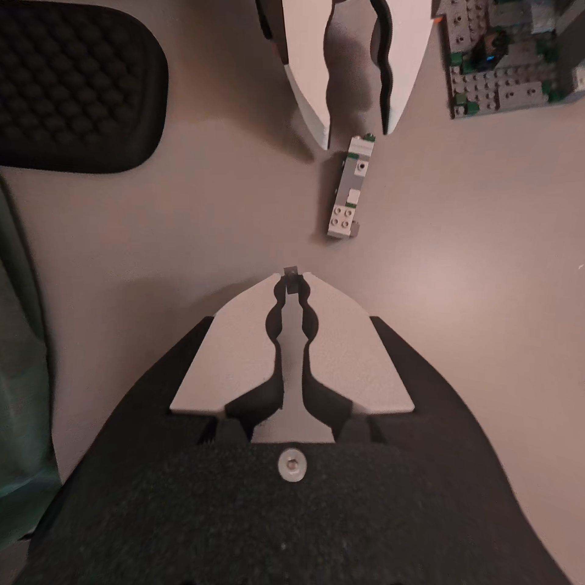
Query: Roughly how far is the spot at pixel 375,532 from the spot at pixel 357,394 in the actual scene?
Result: 2.9 centimeters
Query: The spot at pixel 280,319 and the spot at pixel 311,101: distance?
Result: 14.4 centimeters
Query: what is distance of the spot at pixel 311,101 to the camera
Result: 15.6 centimeters
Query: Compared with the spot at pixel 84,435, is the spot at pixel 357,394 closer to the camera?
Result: yes
